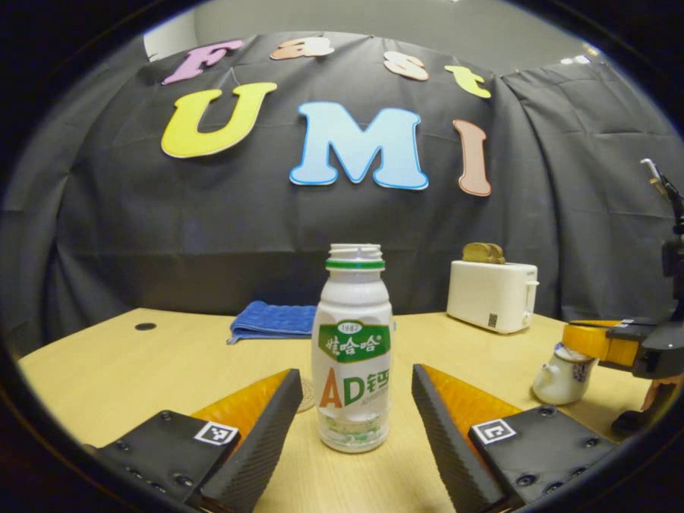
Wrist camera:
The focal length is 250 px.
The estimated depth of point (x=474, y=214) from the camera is 615 mm.
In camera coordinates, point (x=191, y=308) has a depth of 577 mm.
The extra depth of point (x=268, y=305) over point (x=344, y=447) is 448 mm.
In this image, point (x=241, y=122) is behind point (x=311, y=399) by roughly 322 mm.
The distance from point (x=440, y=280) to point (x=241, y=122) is 764 mm.
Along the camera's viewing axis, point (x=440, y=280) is 621 mm out.
